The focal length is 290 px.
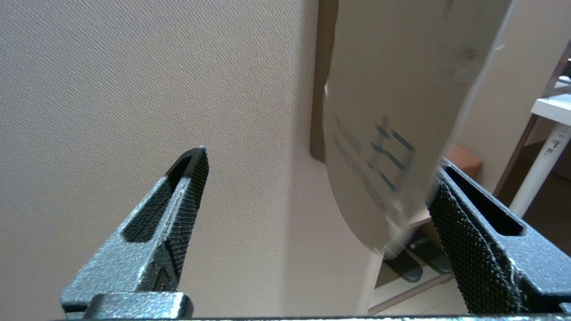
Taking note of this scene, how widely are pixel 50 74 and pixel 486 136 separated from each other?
0.96 metres

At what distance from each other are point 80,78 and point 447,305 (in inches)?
46.22

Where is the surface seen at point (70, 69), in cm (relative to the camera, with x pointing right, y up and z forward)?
(-10.1, 4.6, 13.3)

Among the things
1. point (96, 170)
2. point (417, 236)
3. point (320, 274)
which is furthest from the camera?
point (417, 236)

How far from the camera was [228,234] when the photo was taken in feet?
0.72

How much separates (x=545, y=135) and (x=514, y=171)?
117mm

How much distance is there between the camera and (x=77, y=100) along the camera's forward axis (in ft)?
0.46

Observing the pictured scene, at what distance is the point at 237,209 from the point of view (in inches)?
8.26

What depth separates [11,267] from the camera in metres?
0.17

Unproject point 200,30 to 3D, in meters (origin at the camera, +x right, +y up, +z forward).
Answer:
(-0.043, 0.069, 0.144)

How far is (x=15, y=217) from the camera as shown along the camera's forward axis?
6.12 inches

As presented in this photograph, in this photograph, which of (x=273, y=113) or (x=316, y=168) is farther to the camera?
(x=316, y=168)

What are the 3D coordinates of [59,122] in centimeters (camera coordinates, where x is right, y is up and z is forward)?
(-11.3, 2.2, 14.2)

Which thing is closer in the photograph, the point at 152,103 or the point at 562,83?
the point at 152,103

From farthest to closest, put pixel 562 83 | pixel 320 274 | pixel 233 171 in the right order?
pixel 562 83, pixel 320 274, pixel 233 171

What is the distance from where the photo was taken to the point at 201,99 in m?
0.16

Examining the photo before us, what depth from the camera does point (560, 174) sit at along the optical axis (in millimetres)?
1561

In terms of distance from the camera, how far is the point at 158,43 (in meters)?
0.14

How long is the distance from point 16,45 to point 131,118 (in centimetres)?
5.2

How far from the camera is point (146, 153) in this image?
6.51 inches

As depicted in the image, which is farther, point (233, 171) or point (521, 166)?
point (521, 166)

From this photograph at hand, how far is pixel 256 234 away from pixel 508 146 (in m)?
0.83

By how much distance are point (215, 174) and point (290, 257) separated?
114mm
